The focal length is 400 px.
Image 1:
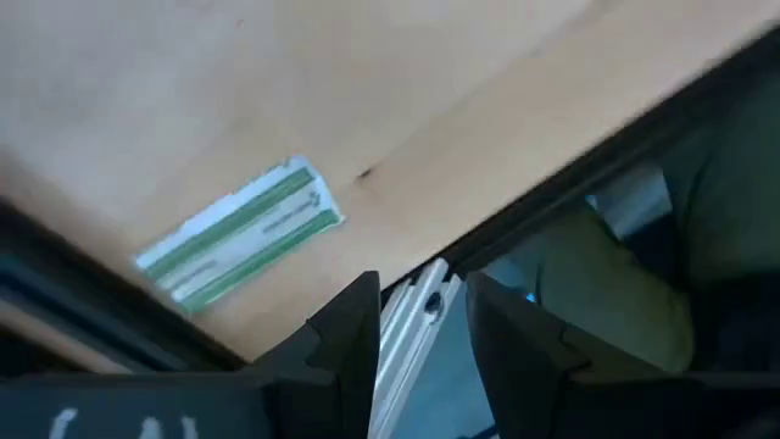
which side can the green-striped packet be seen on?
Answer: left
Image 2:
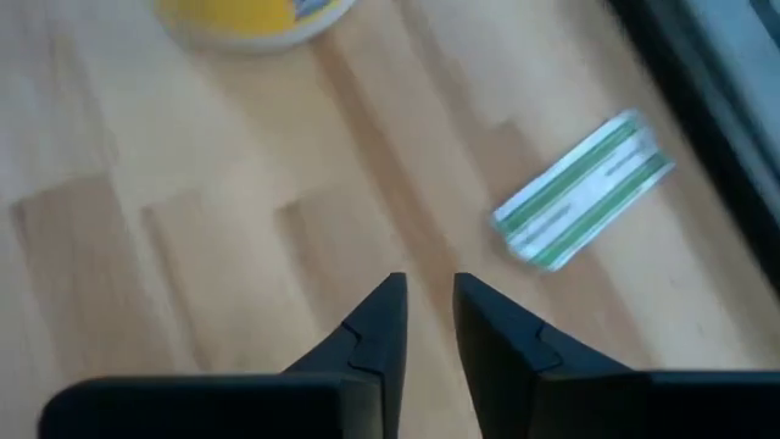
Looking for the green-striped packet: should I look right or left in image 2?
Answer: right
